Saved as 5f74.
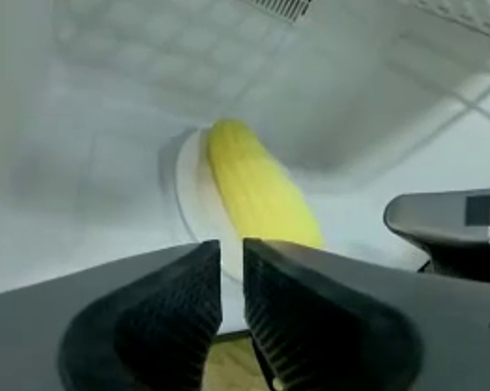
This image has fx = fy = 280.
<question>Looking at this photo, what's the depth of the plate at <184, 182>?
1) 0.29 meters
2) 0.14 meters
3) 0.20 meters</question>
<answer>3)</answer>
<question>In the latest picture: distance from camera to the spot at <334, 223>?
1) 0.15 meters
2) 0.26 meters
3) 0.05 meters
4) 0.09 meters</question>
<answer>2)</answer>
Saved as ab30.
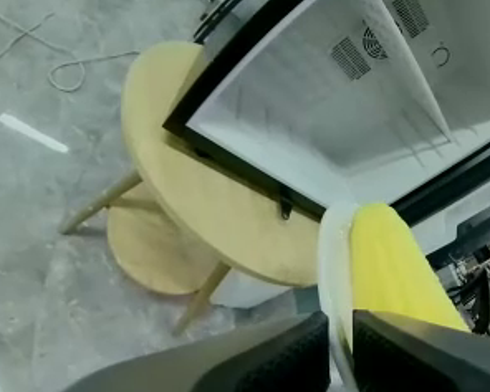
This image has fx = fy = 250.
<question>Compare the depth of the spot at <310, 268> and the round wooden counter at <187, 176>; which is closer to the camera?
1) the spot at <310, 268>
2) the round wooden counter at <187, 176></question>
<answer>2)</answer>
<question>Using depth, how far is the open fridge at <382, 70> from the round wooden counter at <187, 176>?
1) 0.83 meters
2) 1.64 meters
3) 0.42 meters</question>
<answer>3)</answer>
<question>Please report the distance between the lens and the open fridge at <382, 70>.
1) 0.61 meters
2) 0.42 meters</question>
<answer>2)</answer>
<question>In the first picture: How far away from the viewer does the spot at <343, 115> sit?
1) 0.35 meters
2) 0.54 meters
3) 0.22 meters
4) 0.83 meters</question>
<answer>1)</answer>
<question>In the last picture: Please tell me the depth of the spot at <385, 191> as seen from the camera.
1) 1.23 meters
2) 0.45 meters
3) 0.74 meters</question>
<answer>2)</answer>
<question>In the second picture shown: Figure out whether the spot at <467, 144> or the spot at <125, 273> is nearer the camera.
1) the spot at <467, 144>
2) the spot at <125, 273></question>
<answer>1)</answer>
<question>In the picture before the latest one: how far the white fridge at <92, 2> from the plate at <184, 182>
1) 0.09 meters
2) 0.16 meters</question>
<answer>2)</answer>
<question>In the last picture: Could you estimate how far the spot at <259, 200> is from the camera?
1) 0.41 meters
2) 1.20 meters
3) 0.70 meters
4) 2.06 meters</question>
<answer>1)</answer>
